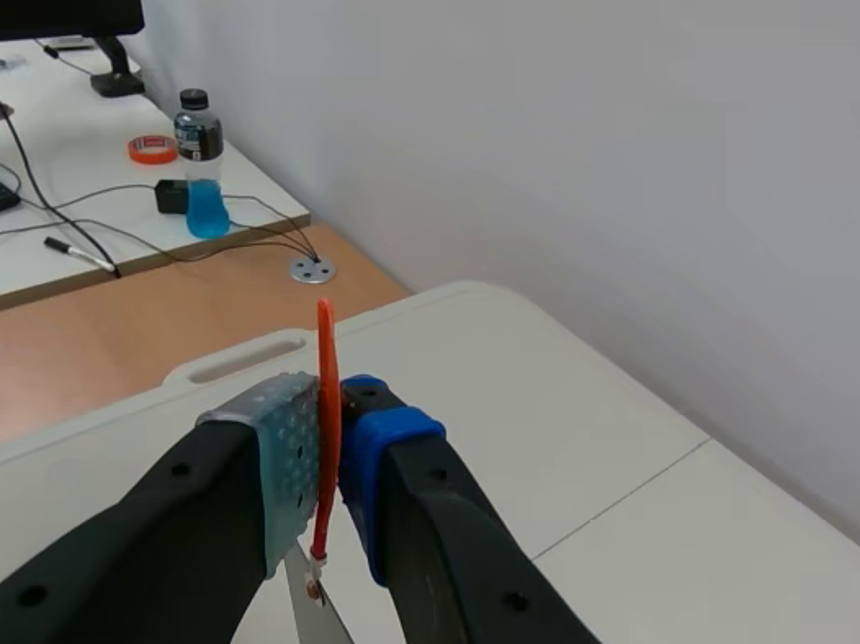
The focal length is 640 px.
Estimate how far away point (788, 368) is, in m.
0.571
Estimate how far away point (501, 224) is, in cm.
79.1
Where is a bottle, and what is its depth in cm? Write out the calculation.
Pixel: (197, 128)
Opposite edges: (193, 88), (211, 237)
Size in the image = √((211 − 193)² + (237 − 88)²) = 150 px
Actual size ≈ 22.4 cm
Depth = focal length × actual size / size in the image = 640 × 22.4 / 150 = 95.6 cm
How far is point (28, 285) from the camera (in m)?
0.905
